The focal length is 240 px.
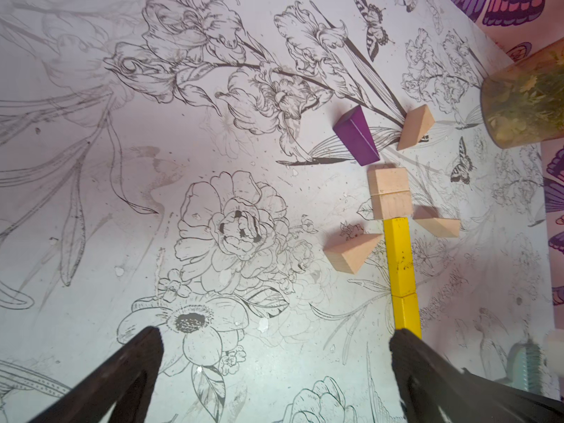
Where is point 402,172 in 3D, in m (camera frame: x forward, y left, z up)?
(0.315, -0.159, 0.049)

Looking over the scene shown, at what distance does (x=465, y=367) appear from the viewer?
36.9 cm

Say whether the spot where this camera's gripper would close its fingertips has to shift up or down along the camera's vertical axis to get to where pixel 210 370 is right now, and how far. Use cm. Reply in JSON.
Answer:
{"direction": "down", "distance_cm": 7.4}

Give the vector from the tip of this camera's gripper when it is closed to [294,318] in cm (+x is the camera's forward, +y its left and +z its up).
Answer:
(14.3, -1.4, -5.1)

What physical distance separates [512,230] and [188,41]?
0.639 m

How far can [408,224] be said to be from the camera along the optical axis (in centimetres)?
33.6

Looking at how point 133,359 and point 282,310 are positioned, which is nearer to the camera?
point 133,359

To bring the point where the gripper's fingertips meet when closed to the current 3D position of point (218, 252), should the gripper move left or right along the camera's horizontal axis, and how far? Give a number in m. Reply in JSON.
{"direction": "left", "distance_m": 0.054}

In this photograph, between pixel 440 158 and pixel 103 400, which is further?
pixel 440 158

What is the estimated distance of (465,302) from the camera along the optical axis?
385 millimetres

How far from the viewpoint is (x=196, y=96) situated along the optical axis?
0.690ft

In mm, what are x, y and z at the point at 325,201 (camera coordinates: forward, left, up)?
(270, -49, 11)

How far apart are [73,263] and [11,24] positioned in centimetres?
15.8

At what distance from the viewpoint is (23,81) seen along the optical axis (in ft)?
0.513

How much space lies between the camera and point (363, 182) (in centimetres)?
30.1

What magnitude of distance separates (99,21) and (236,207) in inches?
6.80

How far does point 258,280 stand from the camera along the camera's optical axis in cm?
22.4

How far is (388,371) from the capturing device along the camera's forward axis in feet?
0.964

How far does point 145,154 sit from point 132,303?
10.8 cm

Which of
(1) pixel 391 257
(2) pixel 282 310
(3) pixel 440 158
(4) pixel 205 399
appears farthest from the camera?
(3) pixel 440 158

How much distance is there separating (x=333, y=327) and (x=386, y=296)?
8.9 centimetres

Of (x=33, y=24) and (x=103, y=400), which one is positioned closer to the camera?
(x=103, y=400)

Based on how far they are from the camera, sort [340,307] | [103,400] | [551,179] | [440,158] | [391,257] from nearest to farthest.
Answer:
[103,400] < [340,307] < [391,257] < [440,158] < [551,179]

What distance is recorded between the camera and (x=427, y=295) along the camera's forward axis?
34.1 centimetres

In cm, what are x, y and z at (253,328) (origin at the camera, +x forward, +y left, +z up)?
(21.9, 2.6, -10.0)

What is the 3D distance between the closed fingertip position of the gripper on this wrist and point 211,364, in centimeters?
13.7

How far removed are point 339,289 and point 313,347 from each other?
62 millimetres
